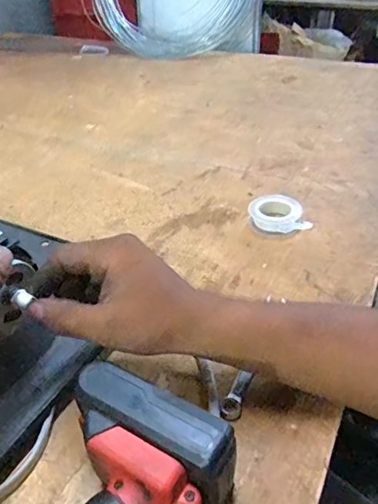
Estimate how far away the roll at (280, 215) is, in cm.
55.6
